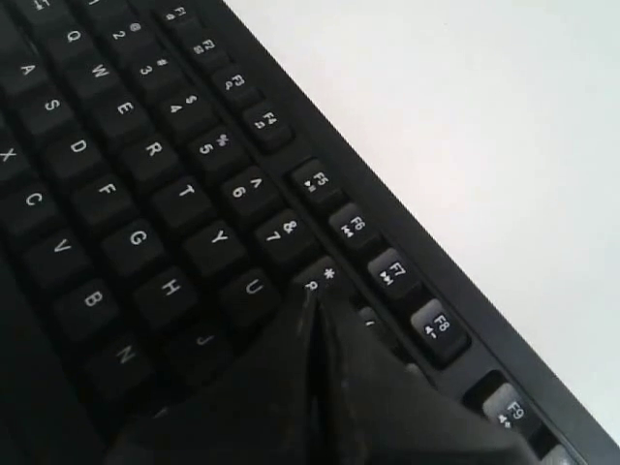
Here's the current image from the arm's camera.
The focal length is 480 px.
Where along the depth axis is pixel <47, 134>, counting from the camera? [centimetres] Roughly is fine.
15
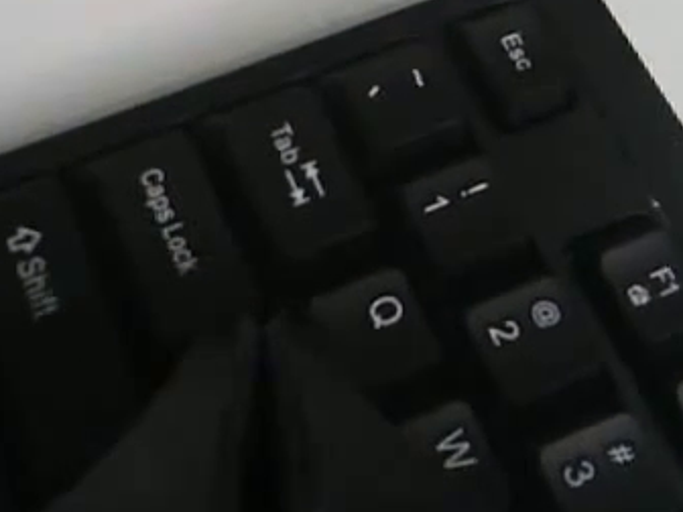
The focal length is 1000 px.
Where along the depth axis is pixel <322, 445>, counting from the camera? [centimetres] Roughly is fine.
9
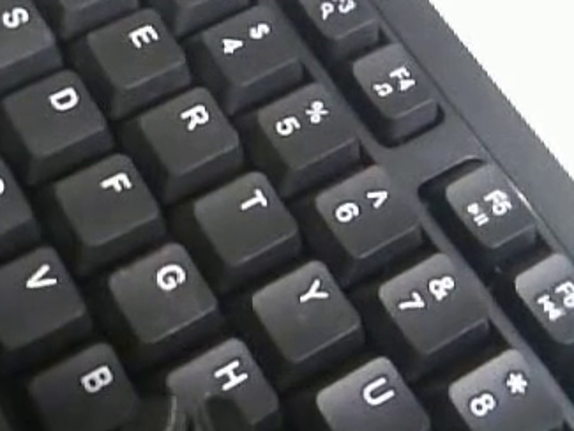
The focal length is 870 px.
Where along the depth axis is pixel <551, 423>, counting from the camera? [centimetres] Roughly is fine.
14
